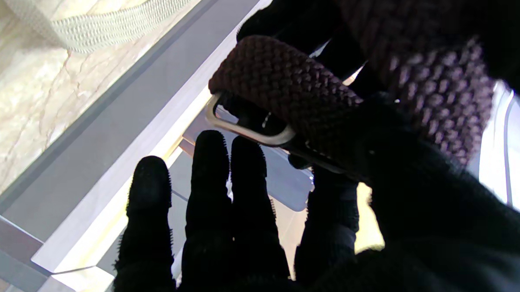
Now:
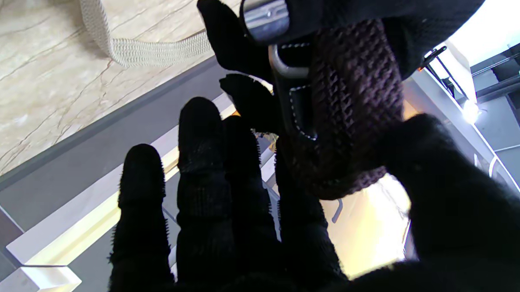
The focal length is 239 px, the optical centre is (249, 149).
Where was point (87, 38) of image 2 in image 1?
[26, 29]
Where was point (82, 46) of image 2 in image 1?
[25, 40]
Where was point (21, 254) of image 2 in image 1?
[47, 263]
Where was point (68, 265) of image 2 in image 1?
[96, 265]
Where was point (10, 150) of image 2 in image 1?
out of view
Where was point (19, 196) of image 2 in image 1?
[27, 209]
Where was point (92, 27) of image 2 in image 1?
[22, 15]
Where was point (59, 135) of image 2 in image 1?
[46, 140]
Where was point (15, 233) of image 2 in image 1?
[35, 245]
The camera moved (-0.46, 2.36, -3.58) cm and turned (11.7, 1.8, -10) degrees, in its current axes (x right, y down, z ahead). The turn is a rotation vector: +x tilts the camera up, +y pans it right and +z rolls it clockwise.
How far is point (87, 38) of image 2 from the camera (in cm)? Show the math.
Same point in image 1: (26, 29)
Lens distortion: small
With the camera's turn undone = (26, 29) rotated by (-11.7, -1.8, 10) degrees = (52, 49)
Parallax in x = 52 − 87 = -35 px
Pixels from centre = 52 − 249 = -197 px
Depth = (focal length × move right − pixels from centre × move ahead) ÷ parallax = (239 × (-0.46) − (-197) × (-3.58)) ÷ (-35) = (-109.94 − 705.26) ÷ (-35) = -815.2 ÷ (-35) = 23.3 cm
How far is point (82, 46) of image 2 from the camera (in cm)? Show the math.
Same point in image 1: (25, 40)
Lens distortion: small
With the camera's turn undone = (25, 40) rotated by (-11.7, -1.8, 10) degrees = (47, 58)
Parallax in x = 47 − 82 = -35 px
Pixels from centre = 47 − 249 = -202 px
Depth = (focal length × move right − pixels from centre × move ahead) ÷ parallax = (239 × (-0.46) − (-202) × (-3.58)) ÷ (-35) = (-109.94 − 723.16) ÷ (-35) = -833.1 ÷ (-35) = 23.8 cm
